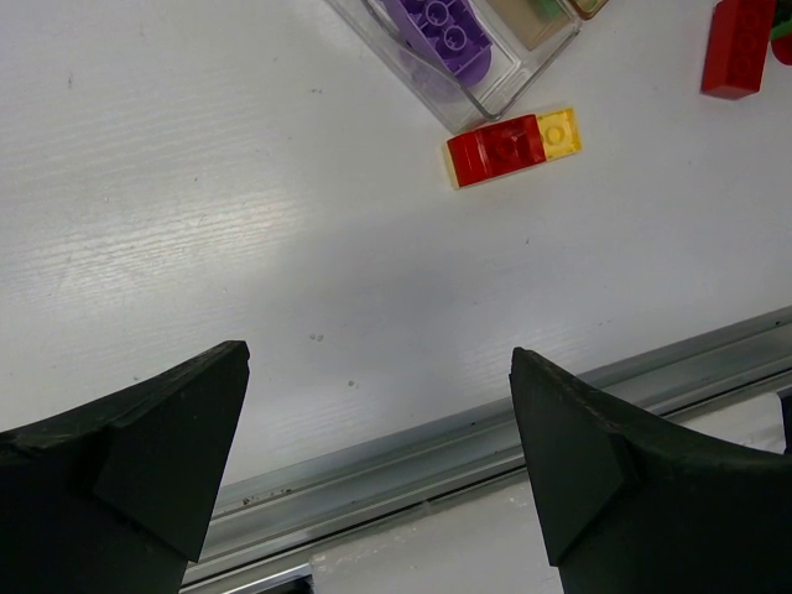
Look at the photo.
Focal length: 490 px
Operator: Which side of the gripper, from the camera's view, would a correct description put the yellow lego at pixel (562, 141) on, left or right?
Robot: Right.
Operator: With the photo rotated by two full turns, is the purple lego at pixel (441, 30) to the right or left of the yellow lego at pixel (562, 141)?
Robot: Left.
